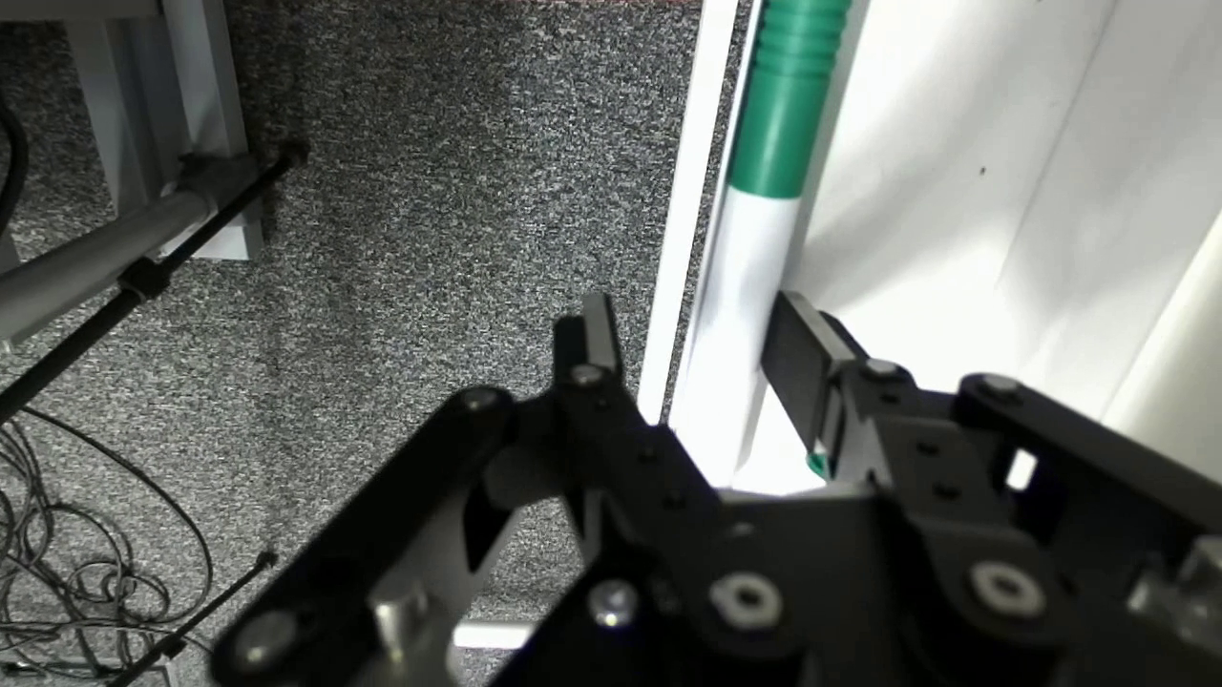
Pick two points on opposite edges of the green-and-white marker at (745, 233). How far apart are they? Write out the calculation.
Real size ≈ 1.7 cm
Opposite edges: (717, 227), (789, 244)
Size in pixels = √((789 − 717)² + (244 − 227)²) = 74 px
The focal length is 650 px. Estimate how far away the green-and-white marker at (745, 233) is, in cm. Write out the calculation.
Distance = focal length × real size / size in pixels = 650 × 1.7 / 74 = 14.9 cm
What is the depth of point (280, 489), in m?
1.001
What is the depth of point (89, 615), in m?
1.103
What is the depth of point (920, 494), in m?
0.092
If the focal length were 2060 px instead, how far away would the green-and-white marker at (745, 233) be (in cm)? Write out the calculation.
Distance = focal length × real size / size in pixels = 2060 × 1.7 / 74 = 47.3 cm
